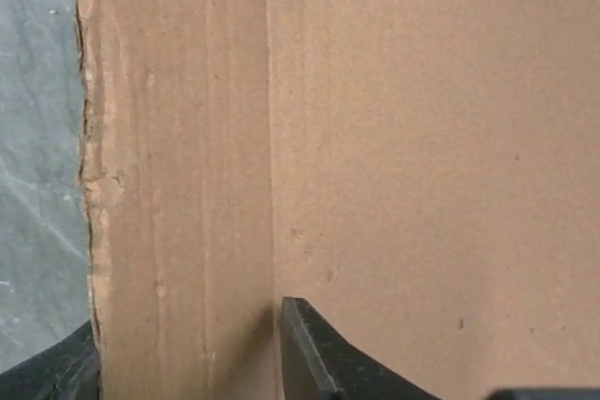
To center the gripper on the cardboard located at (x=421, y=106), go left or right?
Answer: right
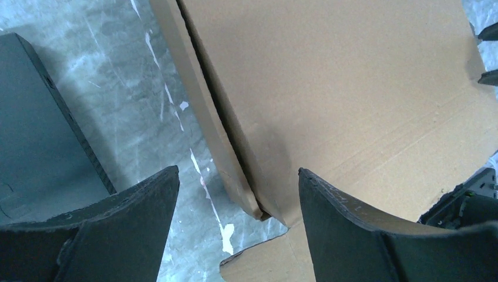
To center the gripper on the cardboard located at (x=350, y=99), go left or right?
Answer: right
